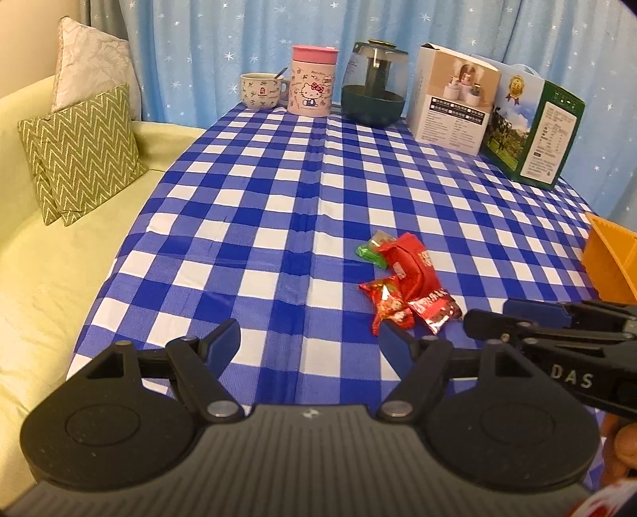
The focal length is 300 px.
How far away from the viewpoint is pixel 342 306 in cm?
22.1

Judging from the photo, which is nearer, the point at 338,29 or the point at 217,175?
the point at 217,175

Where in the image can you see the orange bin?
[611,259]

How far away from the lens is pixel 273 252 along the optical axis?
253 millimetres

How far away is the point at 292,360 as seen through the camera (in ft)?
0.607

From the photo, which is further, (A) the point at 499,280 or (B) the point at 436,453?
(A) the point at 499,280

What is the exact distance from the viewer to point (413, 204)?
32.9cm

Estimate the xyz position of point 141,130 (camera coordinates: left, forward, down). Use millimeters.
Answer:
(615, 894, -443)

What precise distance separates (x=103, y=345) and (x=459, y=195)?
42.2cm

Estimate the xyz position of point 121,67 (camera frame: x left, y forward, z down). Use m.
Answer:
(0.704, 0.779, -0.685)

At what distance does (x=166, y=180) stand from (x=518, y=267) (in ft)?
1.368

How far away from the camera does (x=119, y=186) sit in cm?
84.8

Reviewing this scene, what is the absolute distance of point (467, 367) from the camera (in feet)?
0.266

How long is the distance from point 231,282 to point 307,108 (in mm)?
411

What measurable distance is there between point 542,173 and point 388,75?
344mm

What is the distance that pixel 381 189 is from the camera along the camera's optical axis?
341 mm

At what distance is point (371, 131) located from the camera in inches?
19.44

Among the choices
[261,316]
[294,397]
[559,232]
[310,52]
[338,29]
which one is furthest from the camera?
[338,29]
